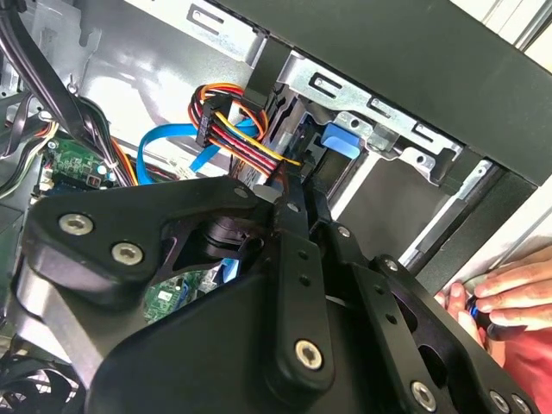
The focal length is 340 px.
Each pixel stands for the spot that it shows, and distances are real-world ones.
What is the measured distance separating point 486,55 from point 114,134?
281mm

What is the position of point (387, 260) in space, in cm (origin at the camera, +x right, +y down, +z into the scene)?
(4.1, 2.1, 12.4)

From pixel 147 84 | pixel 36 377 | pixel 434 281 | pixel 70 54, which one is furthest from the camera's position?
pixel 36 377

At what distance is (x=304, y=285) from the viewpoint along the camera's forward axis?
0.086 metres

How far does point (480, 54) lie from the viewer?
11.9 cm

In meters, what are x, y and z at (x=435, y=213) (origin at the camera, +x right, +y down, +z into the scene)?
(0.076, 0.004, 0.161)

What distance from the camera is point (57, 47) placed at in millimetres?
211

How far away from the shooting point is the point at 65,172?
29.7cm

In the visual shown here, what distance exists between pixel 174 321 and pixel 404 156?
123 millimetres

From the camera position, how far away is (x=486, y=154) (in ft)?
0.451

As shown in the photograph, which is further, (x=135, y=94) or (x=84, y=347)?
(x=135, y=94)

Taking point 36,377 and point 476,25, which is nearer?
point 476,25

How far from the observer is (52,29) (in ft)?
0.677

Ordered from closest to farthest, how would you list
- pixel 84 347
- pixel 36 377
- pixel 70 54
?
1. pixel 84 347
2. pixel 70 54
3. pixel 36 377

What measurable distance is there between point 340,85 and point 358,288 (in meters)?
0.074

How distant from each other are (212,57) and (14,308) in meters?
0.244

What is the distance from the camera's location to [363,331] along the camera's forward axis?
3.32 inches

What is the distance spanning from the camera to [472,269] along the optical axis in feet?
1.328

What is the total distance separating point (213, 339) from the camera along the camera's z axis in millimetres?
67

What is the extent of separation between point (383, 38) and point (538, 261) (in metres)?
0.384

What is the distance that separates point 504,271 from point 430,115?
1.127 ft

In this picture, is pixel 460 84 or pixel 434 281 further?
pixel 434 281

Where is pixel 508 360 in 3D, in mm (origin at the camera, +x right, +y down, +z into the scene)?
(352, 235, 509)
